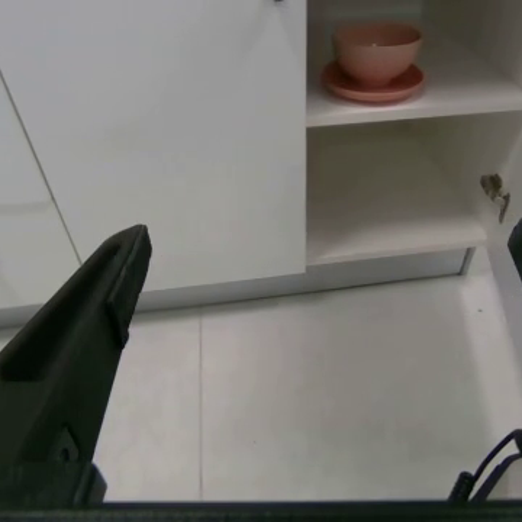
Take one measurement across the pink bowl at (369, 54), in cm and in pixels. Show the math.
True span: about 12.4 cm
Opposite edges: (337, 54), (416, 54)
Apparent span = 416 - 337 = 79 px
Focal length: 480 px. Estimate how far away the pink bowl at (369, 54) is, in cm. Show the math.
Depth = focal length * true span / apparent span = 480 * 12.4 / 79 = 75.3 cm
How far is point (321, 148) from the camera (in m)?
1.112
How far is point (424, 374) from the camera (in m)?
0.836
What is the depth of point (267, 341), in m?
0.884
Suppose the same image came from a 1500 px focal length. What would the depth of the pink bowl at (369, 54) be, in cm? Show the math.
Depth = focal length * true span / apparent span = 1500 * 12.4 / 79 = 235.4 cm
